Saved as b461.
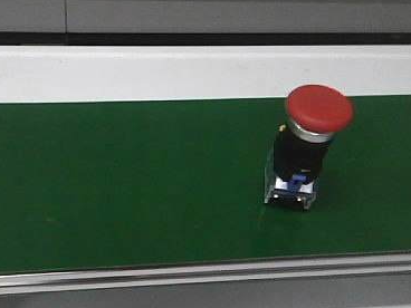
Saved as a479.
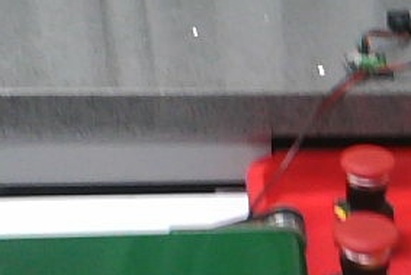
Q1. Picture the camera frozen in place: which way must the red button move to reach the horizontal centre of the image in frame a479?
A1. Left

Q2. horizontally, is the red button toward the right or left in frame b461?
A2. Right

